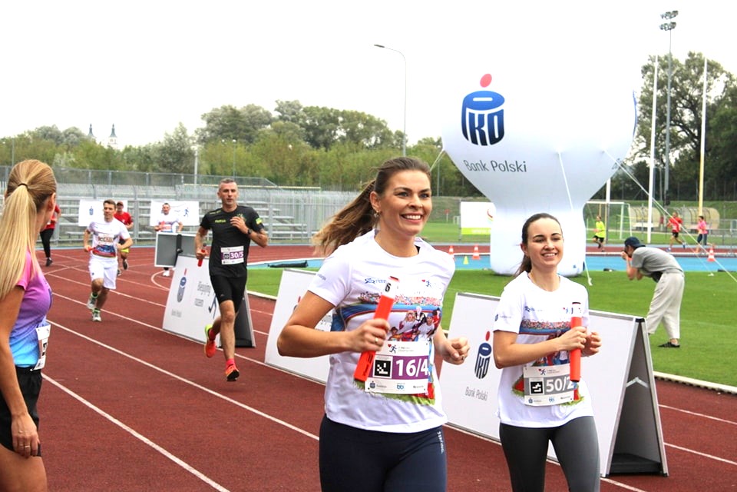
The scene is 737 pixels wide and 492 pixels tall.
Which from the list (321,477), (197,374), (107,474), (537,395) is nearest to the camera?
(321,477)

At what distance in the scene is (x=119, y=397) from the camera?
34.0ft

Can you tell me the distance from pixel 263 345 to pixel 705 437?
24.0 ft

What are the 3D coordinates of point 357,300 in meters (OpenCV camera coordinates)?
(-0.04, 0.21, 3.85)

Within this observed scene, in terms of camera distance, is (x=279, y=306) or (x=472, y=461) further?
(x=279, y=306)

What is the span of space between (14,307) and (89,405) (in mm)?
6249

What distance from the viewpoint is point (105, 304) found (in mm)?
19750

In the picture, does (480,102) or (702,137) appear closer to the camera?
(480,102)

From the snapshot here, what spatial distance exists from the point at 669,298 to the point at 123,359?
25.6 ft

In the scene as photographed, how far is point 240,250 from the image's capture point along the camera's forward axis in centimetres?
1184

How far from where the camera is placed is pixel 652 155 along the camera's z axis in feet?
181

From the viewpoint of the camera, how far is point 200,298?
1547 centimetres

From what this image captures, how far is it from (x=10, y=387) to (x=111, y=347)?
10.3m

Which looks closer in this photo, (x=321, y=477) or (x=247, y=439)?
(x=321, y=477)

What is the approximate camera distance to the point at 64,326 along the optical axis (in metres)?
16.2

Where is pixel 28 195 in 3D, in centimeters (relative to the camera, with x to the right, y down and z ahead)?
(-138, -20, 408)

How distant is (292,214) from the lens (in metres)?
51.3

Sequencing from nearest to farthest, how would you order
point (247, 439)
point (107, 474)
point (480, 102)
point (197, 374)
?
point (107, 474)
point (247, 439)
point (197, 374)
point (480, 102)

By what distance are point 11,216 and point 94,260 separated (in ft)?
43.7

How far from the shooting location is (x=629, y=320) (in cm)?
756

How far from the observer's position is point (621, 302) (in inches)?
866

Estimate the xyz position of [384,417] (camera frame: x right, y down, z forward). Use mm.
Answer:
(60, 651, 3803)

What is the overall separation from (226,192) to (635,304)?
12.3 metres
